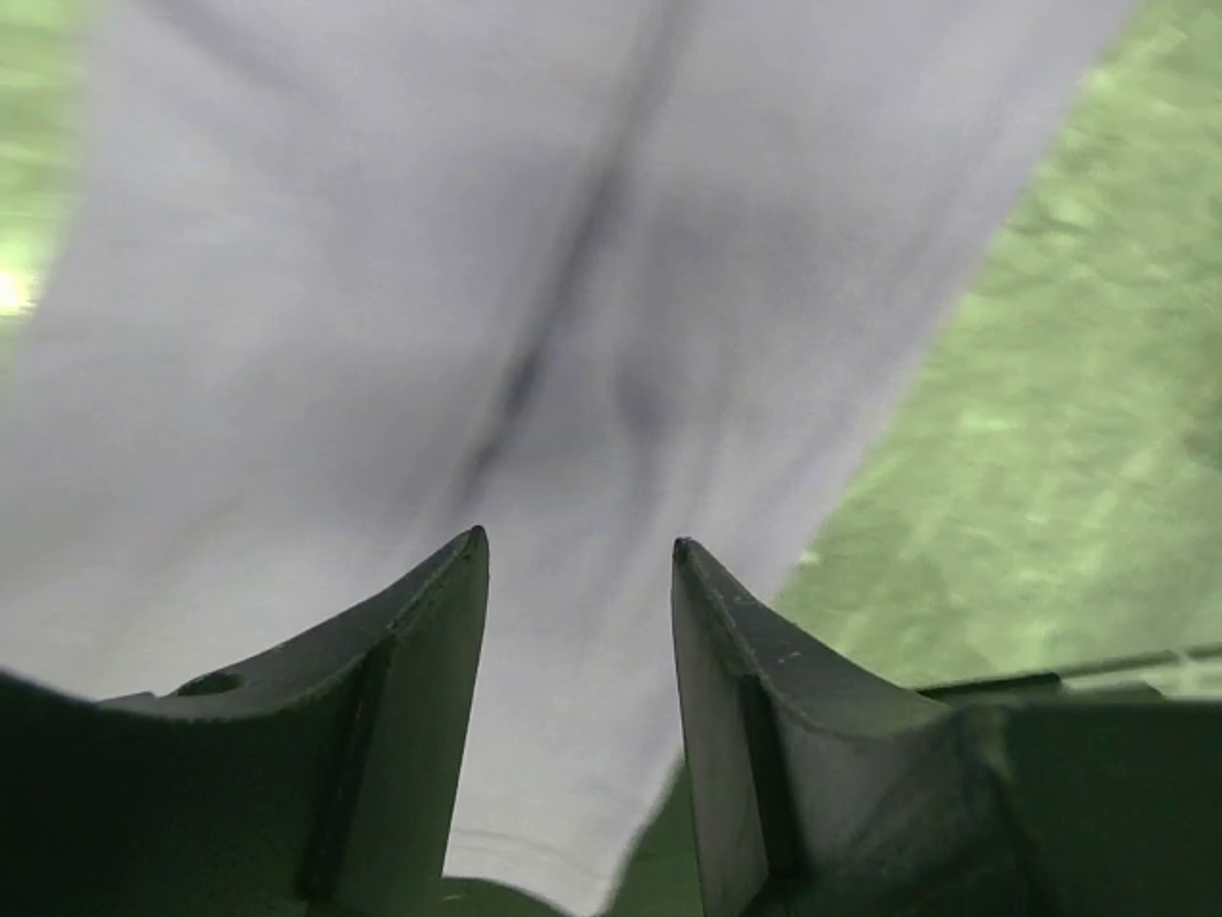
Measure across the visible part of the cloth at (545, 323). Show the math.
Real span: about 23.8 cm
Endpoints: (84, 109), (854, 467)
Apparent span = sqrt((854 - 84)^2 + (467 - 109)^2) = 849 px
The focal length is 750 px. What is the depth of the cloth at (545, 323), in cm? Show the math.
Depth = focal length * real span / apparent span = 750 * 23.8 / 849 = 21.0 cm
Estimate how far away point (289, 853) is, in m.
0.064
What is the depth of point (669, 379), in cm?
22.6
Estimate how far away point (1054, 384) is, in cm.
28.6
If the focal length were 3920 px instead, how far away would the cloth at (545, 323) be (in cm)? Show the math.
Depth = focal length * real span / apparent span = 3920 * 23.8 / 849 = 109.9 cm
